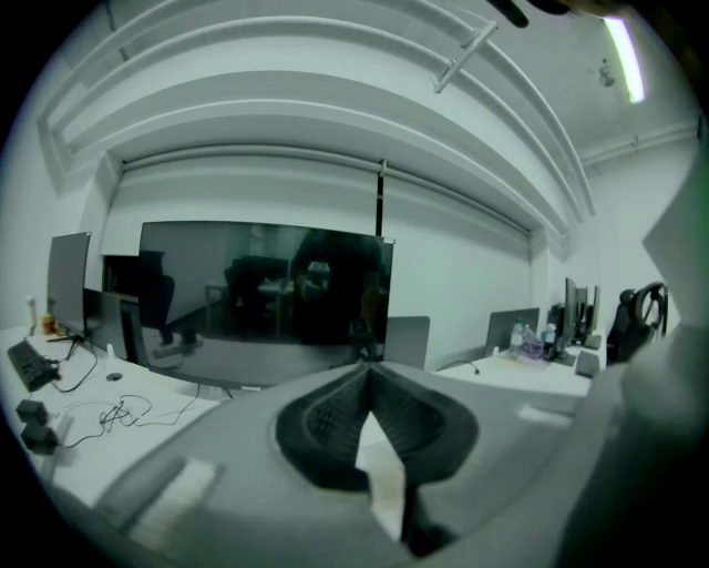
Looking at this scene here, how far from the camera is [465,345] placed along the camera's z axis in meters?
0.84

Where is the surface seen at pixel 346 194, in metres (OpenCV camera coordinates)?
(-0.042, -0.351, 0.623)

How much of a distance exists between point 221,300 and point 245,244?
0.344 ft

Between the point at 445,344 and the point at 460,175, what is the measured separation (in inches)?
33.06

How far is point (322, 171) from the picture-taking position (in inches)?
23.24

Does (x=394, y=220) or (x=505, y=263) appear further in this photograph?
(x=505, y=263)

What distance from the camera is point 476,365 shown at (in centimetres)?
59.3

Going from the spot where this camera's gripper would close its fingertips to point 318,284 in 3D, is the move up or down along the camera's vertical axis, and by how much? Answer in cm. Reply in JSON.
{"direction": "up", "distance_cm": 5.0}

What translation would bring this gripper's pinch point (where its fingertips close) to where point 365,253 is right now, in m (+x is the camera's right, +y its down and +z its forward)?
(0.008, -0.108, 0.201)

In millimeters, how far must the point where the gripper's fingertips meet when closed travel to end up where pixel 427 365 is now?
840

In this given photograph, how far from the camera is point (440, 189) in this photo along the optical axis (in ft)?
2.33

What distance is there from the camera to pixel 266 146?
1.599 ft

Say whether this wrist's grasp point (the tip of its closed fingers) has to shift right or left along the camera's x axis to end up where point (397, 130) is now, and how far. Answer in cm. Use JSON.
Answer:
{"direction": "right", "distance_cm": 14.0}

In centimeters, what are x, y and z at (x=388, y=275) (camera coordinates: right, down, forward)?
(6.3, -1.3, 32.9)

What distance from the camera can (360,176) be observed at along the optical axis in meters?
0.63

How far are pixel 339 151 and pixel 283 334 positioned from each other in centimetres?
68.4

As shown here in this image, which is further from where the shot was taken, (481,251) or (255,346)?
(481,251)

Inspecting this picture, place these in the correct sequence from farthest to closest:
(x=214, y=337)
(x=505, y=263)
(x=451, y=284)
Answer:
1. (x=505, y=263)
2. (x=451, y=284)
3. (x=214, y=337)

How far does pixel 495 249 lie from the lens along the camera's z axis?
2.874 feet

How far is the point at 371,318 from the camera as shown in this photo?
1.072 ft

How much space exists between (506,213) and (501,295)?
552mm

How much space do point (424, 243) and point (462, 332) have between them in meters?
0.55

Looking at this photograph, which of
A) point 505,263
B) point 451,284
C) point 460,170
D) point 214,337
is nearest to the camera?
point 214,337

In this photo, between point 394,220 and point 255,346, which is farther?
point 394,220

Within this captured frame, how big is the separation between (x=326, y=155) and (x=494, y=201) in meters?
0.94

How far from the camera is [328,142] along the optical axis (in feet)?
1.70

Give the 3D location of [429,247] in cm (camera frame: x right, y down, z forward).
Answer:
(33.8, -16.1, 73.6)
